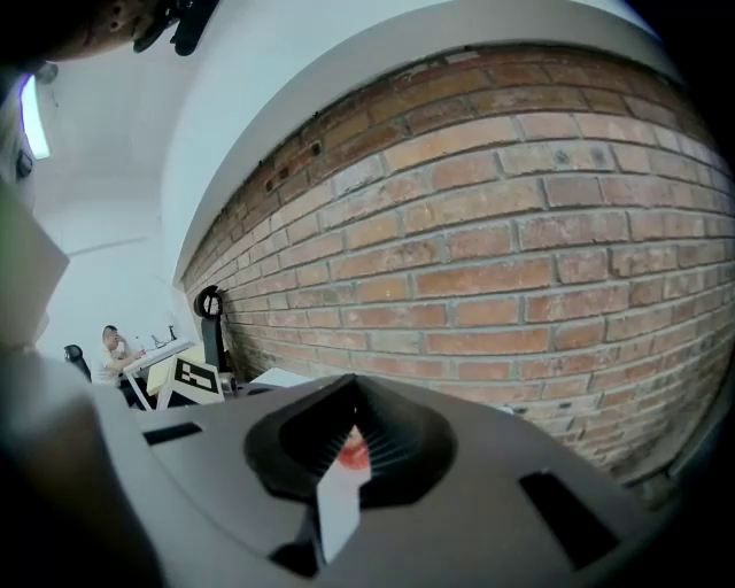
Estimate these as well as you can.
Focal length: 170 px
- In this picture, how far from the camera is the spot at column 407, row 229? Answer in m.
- It's 0.287 m away.
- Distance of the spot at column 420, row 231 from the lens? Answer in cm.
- It's 27.7 cm away.
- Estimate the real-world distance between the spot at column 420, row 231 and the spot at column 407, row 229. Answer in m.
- Roughly 0.025 m in a straight line.
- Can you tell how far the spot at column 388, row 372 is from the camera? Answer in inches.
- The camera is 14.9 in from the spot at column 388, row 372.
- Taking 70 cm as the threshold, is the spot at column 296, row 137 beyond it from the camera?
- No.
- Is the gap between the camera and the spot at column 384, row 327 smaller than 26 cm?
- No.
